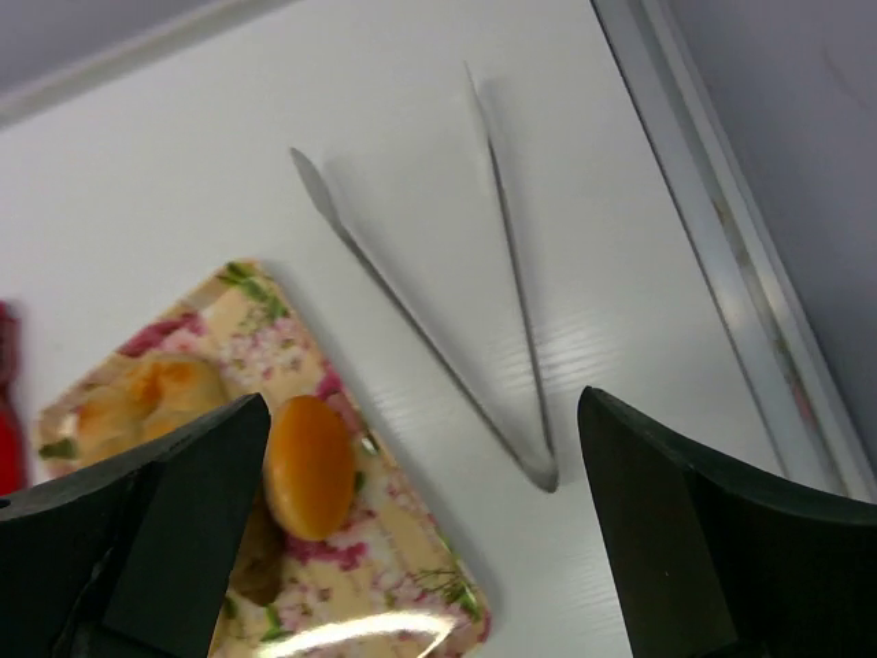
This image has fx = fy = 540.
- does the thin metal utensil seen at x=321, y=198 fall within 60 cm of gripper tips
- Yep
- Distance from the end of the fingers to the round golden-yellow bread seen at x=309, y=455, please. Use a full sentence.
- The Euclidean distance from the gripper fingertips to the round golden-yellow bread seen at x=309, y=455 is 18.1 cm.
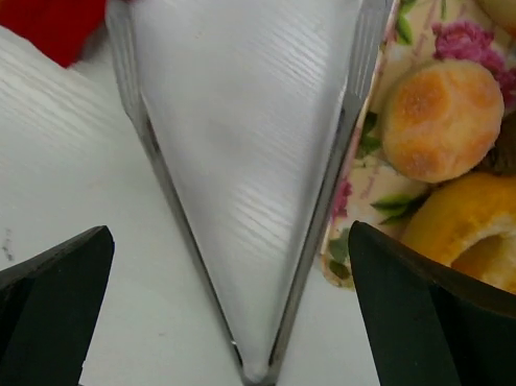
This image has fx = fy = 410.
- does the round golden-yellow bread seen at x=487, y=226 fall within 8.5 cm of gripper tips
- Nope
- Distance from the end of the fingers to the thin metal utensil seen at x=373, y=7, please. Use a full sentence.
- The Euclidean distance from the gripper fingertips to the thin metal utensil seen at x=373, y=7 is 15.3 cm.
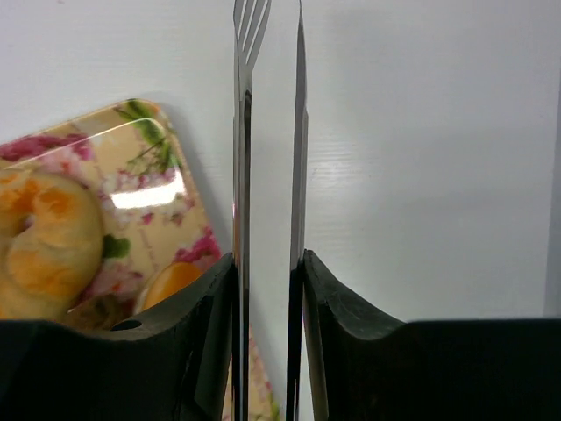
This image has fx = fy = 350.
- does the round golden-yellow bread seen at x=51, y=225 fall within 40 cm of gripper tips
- Yep
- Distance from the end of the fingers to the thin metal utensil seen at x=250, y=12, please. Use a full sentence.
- The Euclidean distance from the gripper fingertips to the thin metal utensil seen at x=250, y=12 is 18.6 cm.
